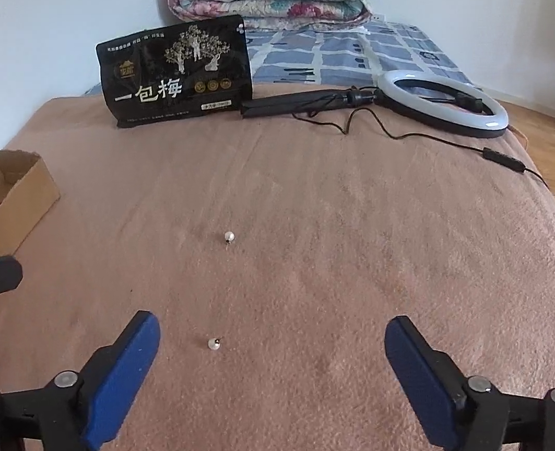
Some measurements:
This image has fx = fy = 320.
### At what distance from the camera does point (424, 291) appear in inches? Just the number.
9.4

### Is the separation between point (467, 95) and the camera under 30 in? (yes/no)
Yes.

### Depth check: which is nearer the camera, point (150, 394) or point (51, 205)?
point (150, 394)

